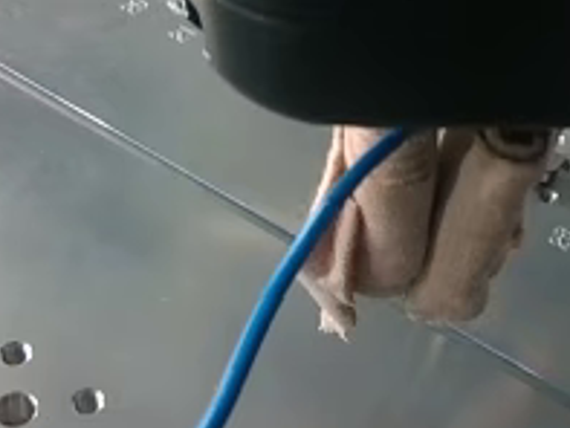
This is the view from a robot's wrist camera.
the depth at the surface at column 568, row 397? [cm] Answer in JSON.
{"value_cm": 21}

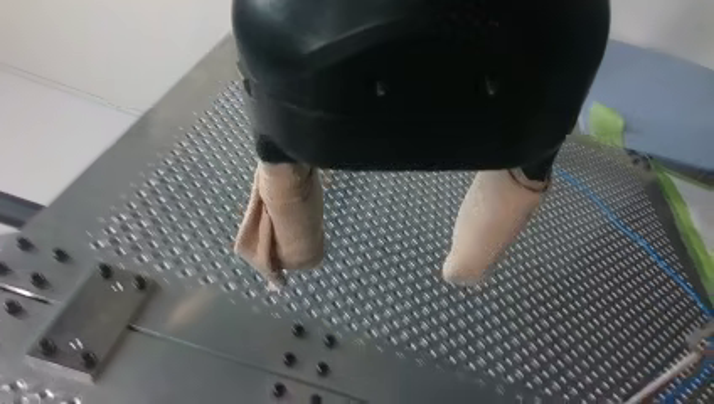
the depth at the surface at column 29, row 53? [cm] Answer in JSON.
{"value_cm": 162}

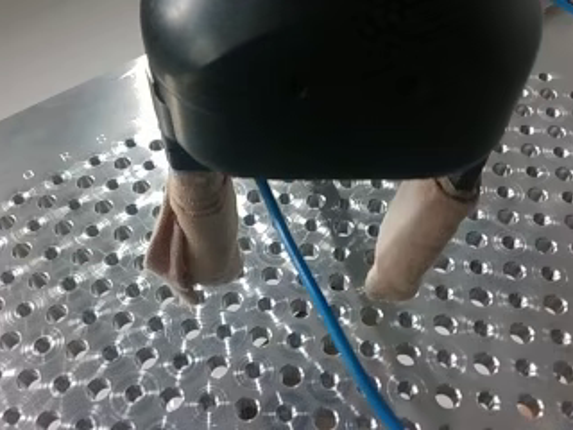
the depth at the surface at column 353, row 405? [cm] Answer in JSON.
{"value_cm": 19}

